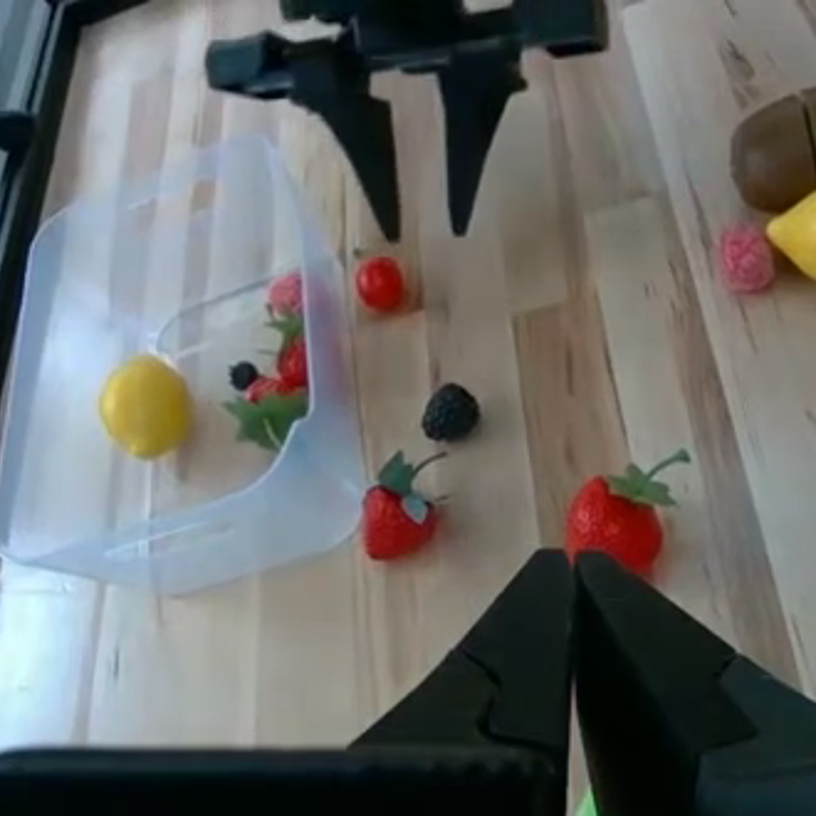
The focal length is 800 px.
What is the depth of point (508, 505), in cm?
33.9
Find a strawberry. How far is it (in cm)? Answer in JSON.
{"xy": [612, 522], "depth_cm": 29.4}
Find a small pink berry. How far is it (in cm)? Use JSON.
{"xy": [743, 243], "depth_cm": 34.2}
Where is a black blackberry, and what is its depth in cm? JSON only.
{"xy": [451, 416], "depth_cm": 35.0}
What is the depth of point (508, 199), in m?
0.413
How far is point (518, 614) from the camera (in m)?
0.082
